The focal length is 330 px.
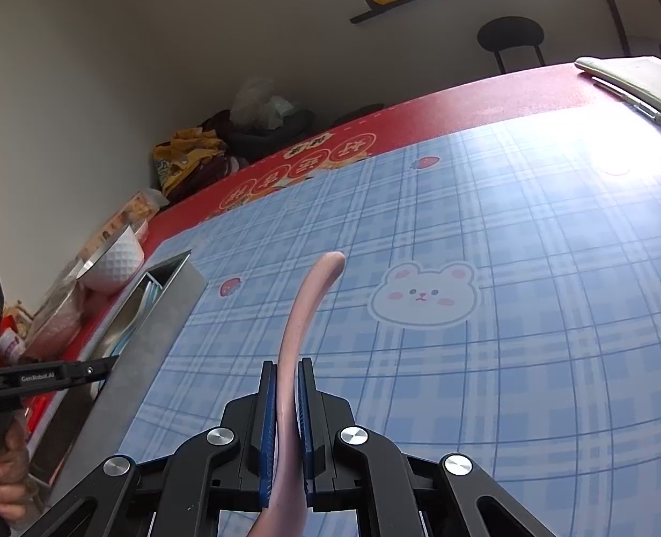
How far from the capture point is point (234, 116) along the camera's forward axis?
1.10 metres

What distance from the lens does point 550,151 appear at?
224 mm

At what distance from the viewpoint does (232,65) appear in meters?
1.14

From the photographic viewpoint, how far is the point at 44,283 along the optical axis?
649 mm

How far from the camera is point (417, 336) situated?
16.7cm

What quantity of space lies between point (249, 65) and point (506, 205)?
128.9 cm

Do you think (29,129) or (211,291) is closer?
(211,291)

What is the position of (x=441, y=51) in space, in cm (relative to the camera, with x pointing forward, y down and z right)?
(94.3, -76.4, 41.7)

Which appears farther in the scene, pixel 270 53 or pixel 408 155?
pixel 270 53

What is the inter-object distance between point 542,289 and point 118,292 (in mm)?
613

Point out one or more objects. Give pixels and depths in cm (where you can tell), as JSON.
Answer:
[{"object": "tray", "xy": [163, 324], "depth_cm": 26.9}, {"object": "pen", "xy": [644, 108]}, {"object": "pink spoon", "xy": [308, 302], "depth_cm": 13.3}]

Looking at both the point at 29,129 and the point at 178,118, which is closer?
the point at 29,129

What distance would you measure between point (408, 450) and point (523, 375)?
0.196ft

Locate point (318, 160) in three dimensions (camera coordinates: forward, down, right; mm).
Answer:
(464, -156, -14)

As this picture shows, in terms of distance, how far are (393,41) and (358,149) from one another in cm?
87.6

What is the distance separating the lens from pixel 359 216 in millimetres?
287

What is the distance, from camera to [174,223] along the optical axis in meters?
0.64

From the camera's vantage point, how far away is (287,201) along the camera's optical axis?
393 millimetres
